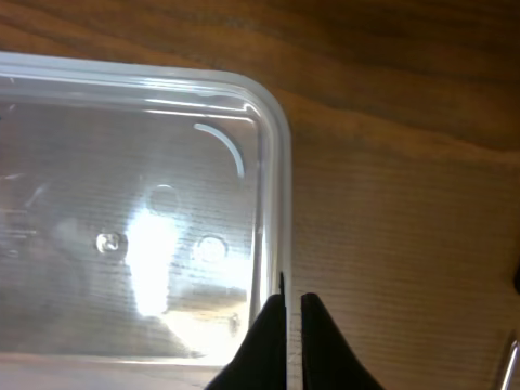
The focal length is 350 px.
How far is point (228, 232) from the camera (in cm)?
21.0
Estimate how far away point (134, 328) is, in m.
0.221
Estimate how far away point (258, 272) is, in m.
0.216
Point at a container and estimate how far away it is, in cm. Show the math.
Pixel: (120, 160)
Endpoints: (101, 363), (128, 65)
Size in the image = √((128 − 101)² + (363 − 65)²) = 299 px
Physical size ≈ 18.5 cm
Distance from the camera = focal length × physical size ÷ size in the image = 350 × 18.5 ÷ 299 = 21.7 cm
